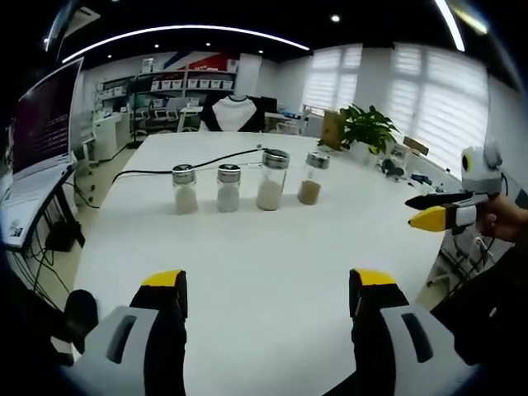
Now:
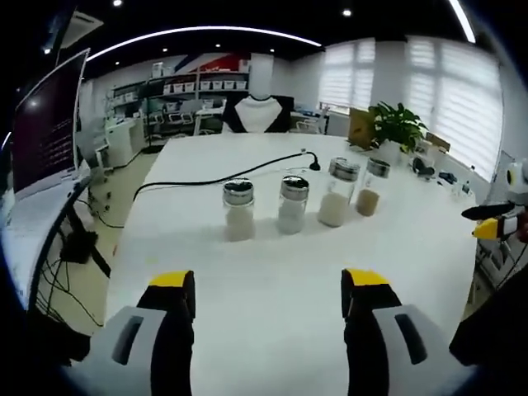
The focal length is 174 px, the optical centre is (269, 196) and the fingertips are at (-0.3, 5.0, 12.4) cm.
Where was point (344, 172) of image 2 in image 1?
[275, 161]
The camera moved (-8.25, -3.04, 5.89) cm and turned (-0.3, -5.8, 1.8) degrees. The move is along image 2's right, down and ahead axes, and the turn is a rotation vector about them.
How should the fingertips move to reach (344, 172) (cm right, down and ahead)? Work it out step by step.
Same point in image 1: (275, 161)
Lens distortion: too large to triangulate
Depth ≈ 26.3 cm
Right of the camera ≈ 12.2 cm
Down from the camera ≈ -4.0 cm
From the fingertips = (right, down, depth) - fingertips = (12.2, -4.0, 26.3) - (-0.3, 5.0, 12.4) = (12.5, -9.0, 13.9) cm
Between the fingers? no
